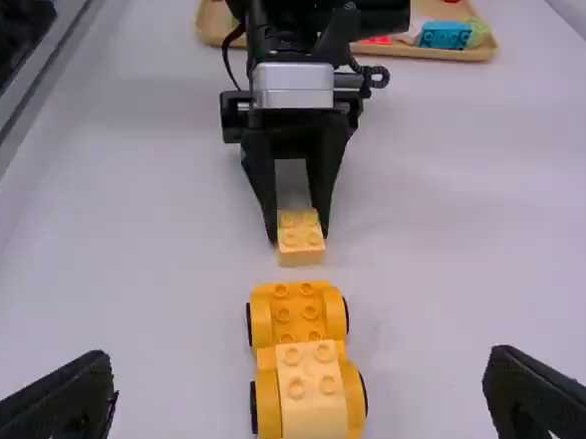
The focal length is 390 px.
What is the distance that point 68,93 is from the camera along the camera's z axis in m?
0.39

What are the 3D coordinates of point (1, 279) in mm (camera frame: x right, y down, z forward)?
(-196, 40, 262)

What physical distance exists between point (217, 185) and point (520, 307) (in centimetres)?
24.8

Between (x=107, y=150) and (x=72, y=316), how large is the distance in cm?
15.8

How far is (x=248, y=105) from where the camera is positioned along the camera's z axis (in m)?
0.27

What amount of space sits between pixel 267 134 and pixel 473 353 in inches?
7.79

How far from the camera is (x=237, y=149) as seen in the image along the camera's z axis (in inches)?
14.07

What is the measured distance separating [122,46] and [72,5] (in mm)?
72

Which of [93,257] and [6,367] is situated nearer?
[6,367]

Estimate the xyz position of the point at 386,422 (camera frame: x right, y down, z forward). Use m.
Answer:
(0.053, 0.117, 0.220)

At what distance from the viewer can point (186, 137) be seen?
363 mm

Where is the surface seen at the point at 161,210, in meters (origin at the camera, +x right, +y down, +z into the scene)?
(-0.103, -0.007, 0.308)

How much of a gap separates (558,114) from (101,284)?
48.1 centimetres

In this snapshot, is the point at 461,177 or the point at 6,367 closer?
the point at 6,367

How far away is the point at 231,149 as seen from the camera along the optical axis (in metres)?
0.36

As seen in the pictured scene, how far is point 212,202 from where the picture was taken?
316 millimetres

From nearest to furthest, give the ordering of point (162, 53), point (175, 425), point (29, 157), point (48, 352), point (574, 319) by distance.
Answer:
point (175, 425) < point (48, 352) < point (574, 319) < point (29, 157) < point (162, 53)

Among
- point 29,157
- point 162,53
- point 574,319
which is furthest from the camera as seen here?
point 162,53

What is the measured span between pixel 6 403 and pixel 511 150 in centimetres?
42.4

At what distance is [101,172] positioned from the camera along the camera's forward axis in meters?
0.33

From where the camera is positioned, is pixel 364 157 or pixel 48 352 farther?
pixel 364 157

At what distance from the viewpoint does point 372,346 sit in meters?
0.25

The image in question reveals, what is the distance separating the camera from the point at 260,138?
0.26 meters
